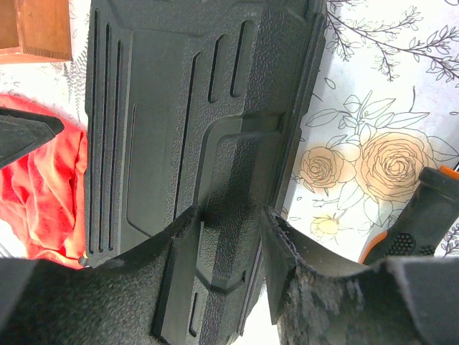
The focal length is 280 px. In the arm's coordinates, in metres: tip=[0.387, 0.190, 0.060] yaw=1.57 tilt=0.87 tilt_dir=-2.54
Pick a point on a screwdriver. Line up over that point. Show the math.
Screwdriver: pixel (431, 212)
Spot straight below the gripper: (230, 210)
Gap right in the image ≈ 0.088 m
Gap up in the image ≈ 0.005 m
Image right, in the arm's axes = (cos(yaw), sin(yaw)) = (cos(1.57), sin(1.57)) = (0.001, 1.000)
Image up, in the arm's axes = (-sin(yaw), cos(yaw)) = (-1.000, 0.001)
Move = gap right × image right + gap up × image up = 0.088 × (0.001, 1.000) + 0.005 × (-1.000, 0.001) = (-0.005, 0.088) m
Goal = tip + move = (0.387, 0.190) + (-0.005, 0.088) = (0.382, 0.278) m
Length of the move = √((-0.005)² + 0.088²) = 0.088 m
Lined up to begin with (within 0.02 m)? 0.088 ≥ 0.02, so no
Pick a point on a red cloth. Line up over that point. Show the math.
Red cloth: pixel (41, 197)
Spot straight below the gripper: (230, 210)
Gap right in the image ≈ -0.280 m
Gap up in the image ≈ -0.038 m (as if seen from straight overhead; perspective puts the point's pixel above the landing spot)
Image right, in the arm's axes = (cos(yaw), sin(yaw)) = (cos(1.57), sin(1.57)) = (0.001, 1.000)
Image up, in the arm's axes = (-sin(yaw), cos(yaw)) = (-1.000, 0.001)
Move = gap right × image right + gap up × image up = -0.280 × (0.001, 1.000) + (-0.038) × (-1.000, 0.001) = (0.038, -0.280) m
Goal = tip + move = (0.387, 0.190) + (0.038, -0.280) = (0.425, -0.090) m
Length of the move = √(0.038² + (-0.280)²) = 0.283 m
Lined up to begin with (within 0.02 m)? 0.283 ≥ 0.02, so no
